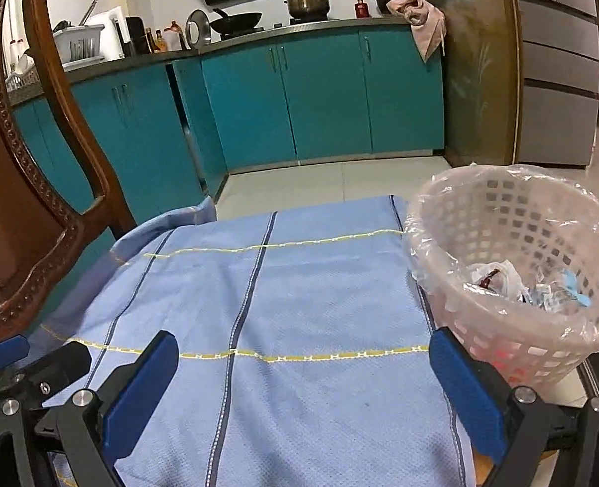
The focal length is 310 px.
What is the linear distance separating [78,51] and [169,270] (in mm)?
906

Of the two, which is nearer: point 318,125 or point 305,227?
point 305,227

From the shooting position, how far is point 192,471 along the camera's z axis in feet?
0.52

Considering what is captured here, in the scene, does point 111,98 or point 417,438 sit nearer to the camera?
point 417,438

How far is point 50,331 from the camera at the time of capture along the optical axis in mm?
278

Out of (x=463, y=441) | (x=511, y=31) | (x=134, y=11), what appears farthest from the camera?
(x=134, y=11)

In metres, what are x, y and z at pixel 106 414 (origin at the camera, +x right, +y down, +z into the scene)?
(-0.051, 0.045, 0.060)

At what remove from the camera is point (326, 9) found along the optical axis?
52.86 inches

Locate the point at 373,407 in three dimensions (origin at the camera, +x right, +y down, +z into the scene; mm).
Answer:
(49, 109, 180)

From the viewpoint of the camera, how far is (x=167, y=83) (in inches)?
42.88

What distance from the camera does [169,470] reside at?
16.0 cm

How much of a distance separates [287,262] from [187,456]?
22.0 cm

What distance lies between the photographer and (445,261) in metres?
0.21

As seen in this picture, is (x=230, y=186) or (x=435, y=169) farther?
(x=230, y=186)

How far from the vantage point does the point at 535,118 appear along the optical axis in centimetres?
116.4

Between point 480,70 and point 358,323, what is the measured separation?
119.6 centimetres

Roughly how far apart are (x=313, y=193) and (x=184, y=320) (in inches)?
46.72

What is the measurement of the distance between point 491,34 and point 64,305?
1.33 metres

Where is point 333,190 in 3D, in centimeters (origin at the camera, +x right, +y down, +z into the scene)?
(15.7, -24.6, 140.7)

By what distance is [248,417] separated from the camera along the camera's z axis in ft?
0.62

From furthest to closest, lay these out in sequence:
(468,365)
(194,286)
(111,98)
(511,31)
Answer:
(111,98), (511,31), (194,286), (468,365)

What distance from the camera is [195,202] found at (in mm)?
1361

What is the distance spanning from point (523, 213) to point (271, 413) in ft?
1.24
